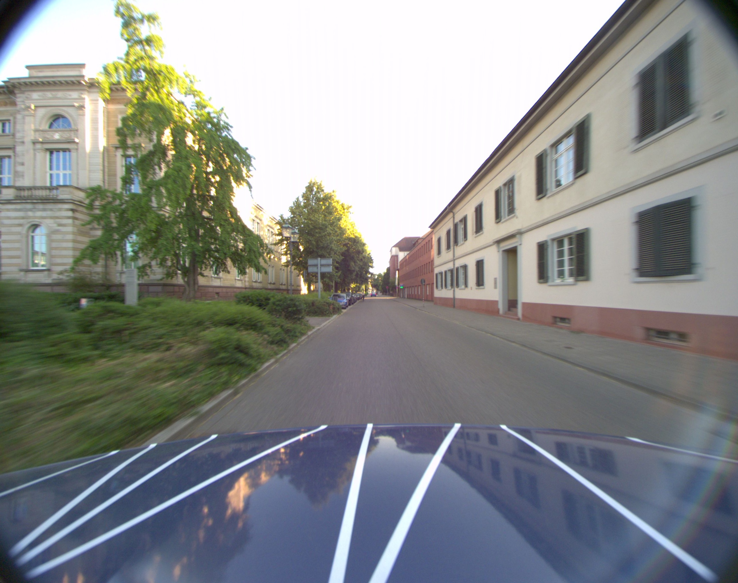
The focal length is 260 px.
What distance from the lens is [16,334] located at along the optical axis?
4426 millimetres

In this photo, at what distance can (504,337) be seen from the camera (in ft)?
29.4

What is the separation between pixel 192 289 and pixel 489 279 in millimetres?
19386

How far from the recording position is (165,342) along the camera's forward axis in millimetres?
5913

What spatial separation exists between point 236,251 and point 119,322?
12883 mm

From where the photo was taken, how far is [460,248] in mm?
19509

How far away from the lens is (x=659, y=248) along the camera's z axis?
19.5 feet

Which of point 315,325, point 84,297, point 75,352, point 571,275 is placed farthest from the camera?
point 84,297

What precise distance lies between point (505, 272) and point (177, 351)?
45.0 ft

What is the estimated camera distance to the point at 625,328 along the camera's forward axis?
6866 mm

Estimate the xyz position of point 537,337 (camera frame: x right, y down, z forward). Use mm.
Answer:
(5527, 1415, 8575)

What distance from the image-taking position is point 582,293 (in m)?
8.27

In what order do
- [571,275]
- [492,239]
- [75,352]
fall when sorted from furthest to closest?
[492,239] → [571,275] → [75,352]

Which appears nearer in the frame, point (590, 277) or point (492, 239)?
point (590, 277)

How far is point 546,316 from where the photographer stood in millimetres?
9938

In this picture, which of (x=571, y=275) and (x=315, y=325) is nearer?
(x=571, y=275)

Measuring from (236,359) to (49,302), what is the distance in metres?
3.81

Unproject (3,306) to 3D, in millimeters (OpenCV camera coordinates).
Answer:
(-6262, 206, 4422)

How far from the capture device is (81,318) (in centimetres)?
634

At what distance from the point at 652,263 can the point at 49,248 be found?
3329 centimetres

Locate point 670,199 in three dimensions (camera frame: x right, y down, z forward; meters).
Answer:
(6.72, -2.12, 5.81)

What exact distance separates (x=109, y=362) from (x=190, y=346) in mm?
1342
